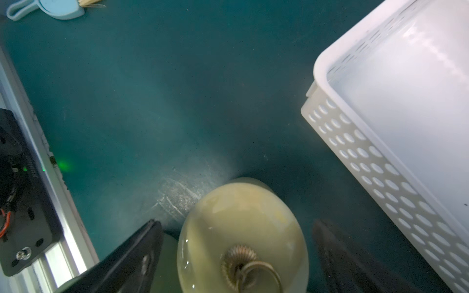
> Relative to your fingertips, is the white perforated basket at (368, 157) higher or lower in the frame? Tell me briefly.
In the frame, the white perforated basket at (368, 157) appears higher than the fingertips.
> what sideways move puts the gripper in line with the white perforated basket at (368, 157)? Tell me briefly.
Around 11.0 centimetres right.
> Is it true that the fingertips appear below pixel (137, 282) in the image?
No.
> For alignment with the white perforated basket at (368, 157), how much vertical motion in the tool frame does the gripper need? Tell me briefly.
About 1.6 centimetres up.
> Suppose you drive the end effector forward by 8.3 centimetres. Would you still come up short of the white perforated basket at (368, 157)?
no
